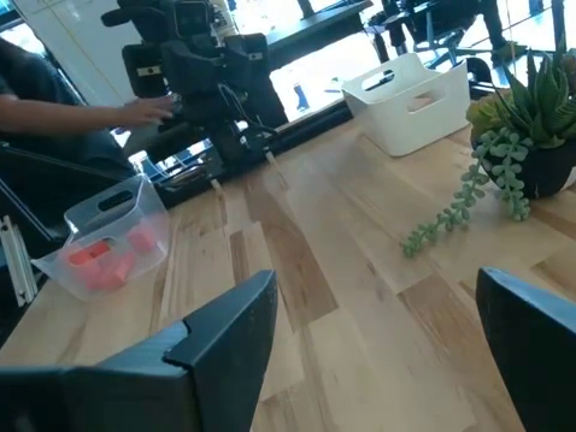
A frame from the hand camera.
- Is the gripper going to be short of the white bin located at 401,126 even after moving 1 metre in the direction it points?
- No
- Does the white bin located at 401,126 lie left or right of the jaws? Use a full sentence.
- The side of the gripper that the white bin located at 401,126 is on is the right.
